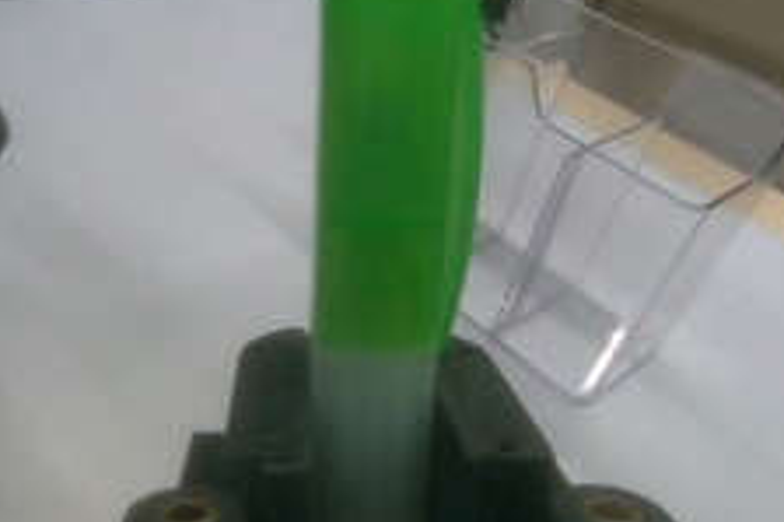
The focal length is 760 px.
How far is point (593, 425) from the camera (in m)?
0.269
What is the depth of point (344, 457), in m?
0.082
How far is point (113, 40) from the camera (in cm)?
42.9
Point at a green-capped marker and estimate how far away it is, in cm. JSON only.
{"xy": [400, 22], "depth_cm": 6.9}
